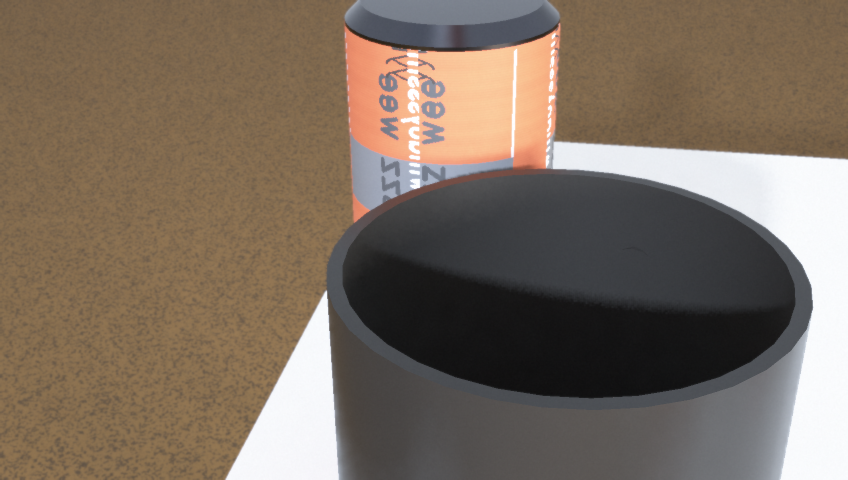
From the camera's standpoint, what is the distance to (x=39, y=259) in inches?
41.98

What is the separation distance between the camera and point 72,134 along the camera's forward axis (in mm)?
1364

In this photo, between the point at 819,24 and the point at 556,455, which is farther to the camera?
the point at 819,24

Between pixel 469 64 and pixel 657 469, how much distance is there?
0.352 ft

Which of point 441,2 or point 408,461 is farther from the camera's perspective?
point 441,2

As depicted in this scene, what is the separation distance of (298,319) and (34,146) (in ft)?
1.843

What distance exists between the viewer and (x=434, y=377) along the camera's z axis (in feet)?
0.555

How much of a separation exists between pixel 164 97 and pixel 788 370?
1.391 metres

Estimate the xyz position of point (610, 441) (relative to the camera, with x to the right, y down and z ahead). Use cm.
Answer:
(2.9, 3.1, 16.4)

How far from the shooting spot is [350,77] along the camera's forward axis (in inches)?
10.17

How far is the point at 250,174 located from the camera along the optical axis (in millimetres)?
1246

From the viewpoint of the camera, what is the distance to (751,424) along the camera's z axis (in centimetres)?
17.4

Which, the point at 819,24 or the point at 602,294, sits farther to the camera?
the point at 819,24

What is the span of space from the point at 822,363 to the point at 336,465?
0.167m

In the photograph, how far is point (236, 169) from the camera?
1.259 m

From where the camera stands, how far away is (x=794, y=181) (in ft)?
1.572

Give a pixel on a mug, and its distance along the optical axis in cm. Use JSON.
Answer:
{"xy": [563, 328], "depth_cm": 25.7}

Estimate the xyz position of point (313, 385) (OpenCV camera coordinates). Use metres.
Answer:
(-0.036, 0.048, 0.344)
